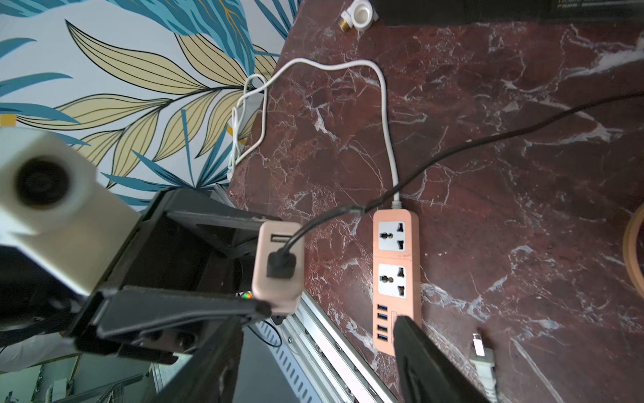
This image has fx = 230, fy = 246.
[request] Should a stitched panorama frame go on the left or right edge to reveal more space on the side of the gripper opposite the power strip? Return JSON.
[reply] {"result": "left"}
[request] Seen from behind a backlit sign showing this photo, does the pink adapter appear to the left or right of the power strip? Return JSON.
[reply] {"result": "right"}
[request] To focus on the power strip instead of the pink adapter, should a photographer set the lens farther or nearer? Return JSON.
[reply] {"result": "farther"}
